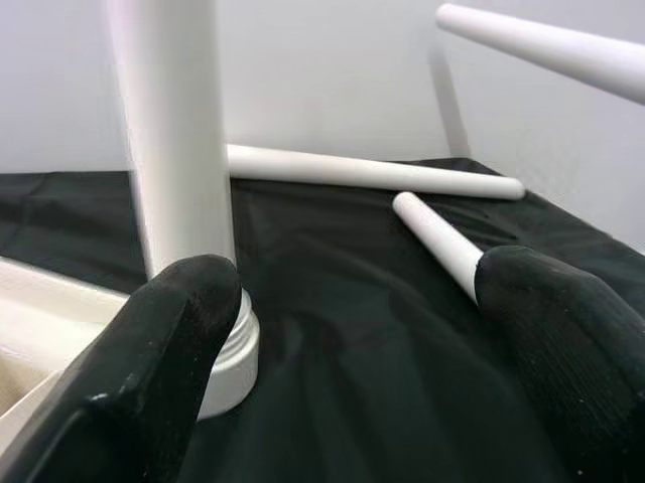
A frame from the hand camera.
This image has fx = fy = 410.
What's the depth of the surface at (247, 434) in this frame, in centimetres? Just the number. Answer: 21.2
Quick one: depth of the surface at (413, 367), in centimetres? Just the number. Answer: 25.7
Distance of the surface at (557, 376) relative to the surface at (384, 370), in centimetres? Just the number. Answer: 19.3
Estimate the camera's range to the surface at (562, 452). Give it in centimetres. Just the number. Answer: 7.1
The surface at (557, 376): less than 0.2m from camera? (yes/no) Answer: yes
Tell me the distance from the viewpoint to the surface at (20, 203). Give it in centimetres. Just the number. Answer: 37.7
